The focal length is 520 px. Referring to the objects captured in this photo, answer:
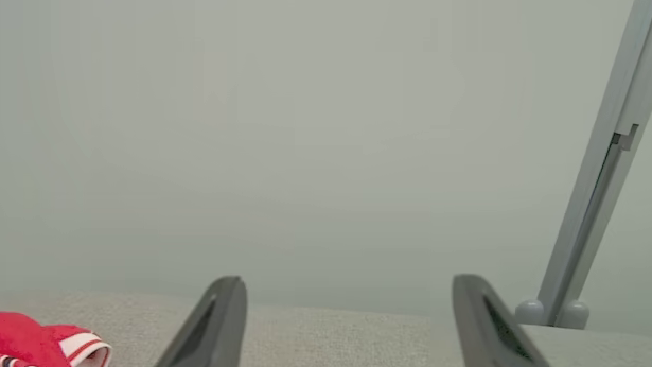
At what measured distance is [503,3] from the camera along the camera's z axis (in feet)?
1.964

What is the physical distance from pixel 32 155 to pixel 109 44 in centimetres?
17.2

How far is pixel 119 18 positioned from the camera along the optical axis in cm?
61.2

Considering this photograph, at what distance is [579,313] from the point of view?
729 millimetres

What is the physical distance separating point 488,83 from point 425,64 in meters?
0.079

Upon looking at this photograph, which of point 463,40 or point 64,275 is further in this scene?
point 64,275

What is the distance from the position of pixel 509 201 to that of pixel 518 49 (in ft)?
0.617

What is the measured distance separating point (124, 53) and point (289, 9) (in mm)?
193

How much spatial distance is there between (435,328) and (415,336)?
2.5 centimetres

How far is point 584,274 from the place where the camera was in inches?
28.14

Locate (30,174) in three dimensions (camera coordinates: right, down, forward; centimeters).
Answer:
(-36.4, -0.9, 67.0)

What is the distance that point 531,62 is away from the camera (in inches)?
24.27

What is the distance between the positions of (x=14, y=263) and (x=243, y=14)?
17.69 inches

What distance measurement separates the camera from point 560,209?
0.676m

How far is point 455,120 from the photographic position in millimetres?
640

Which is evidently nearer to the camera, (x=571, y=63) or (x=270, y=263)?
(x=571, y=63)

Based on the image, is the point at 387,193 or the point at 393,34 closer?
the point at 393,34

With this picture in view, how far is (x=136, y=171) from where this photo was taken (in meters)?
0.667

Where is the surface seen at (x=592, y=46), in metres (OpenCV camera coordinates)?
(0.311, -0.161, 0.610)

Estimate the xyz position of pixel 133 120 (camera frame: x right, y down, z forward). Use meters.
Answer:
(-0.227, -0.073, 0.647)

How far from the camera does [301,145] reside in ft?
2.145
